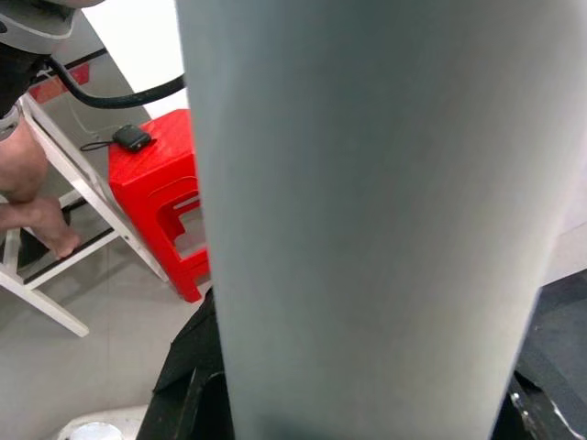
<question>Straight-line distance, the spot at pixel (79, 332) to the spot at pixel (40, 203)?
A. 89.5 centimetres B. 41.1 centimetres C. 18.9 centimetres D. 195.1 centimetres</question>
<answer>B.</answer>
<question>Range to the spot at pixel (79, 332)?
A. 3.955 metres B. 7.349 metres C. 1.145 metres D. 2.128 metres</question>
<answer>C.</answer>
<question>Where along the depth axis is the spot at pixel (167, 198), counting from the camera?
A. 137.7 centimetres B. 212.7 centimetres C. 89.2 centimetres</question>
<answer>C.</answer>
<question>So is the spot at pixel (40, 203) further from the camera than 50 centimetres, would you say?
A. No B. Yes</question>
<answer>B.</answer>
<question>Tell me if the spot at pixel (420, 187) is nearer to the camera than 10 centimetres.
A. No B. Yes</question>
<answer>B.</answer>
